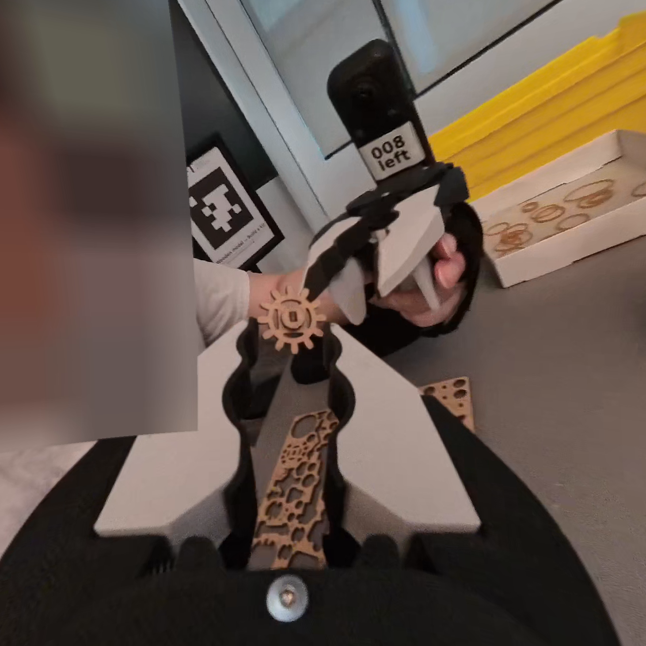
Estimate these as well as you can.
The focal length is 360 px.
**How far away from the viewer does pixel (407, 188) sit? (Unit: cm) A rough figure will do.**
25 cm from the camera.

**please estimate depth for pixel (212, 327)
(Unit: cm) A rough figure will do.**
Close to 46 cm.

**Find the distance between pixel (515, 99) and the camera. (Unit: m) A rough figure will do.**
Approximately 0.61 m.

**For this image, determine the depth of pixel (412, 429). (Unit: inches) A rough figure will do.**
Approximately 3 in.

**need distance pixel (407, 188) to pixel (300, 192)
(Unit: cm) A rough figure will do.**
Estimated: 283 cm.

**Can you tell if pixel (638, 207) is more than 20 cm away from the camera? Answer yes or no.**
Yes

